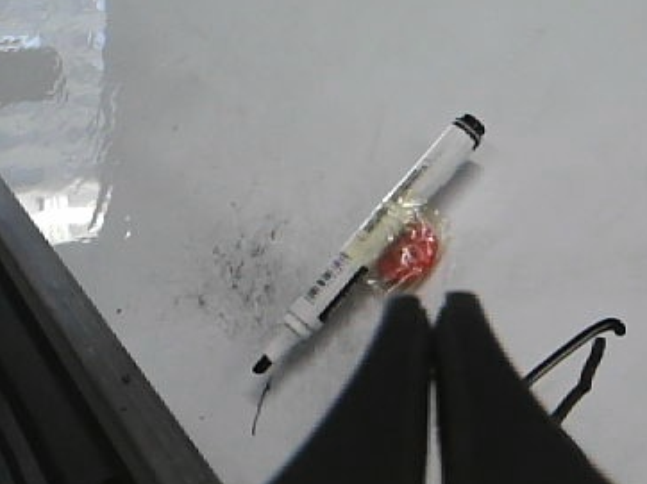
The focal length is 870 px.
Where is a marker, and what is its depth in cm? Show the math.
Position in the image: (453, 147)
Opposite edges: (256, 373), (476, 120)
Span in pixels = sqrt((476 - 256)^2 + (373 - 120)^2) = 335 px
Physical span: about 13.9 cm
Distance from the camera = focal length * physical span / span in pixels = 870 * 13.9 / 335 = 36.1 cm
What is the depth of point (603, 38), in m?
0.42
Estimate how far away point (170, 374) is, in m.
0.39
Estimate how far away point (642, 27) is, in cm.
40.9
